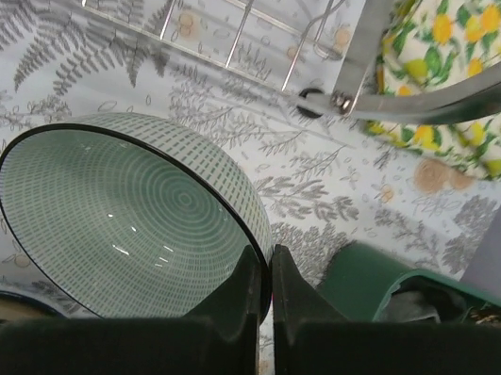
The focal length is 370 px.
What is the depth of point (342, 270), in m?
0.320
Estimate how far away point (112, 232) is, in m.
0.173
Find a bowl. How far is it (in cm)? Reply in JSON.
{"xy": [127, 207], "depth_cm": 16.9}
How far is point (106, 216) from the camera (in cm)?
16.8
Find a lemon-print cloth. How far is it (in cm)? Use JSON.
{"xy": [463, 24], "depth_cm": 29.1}
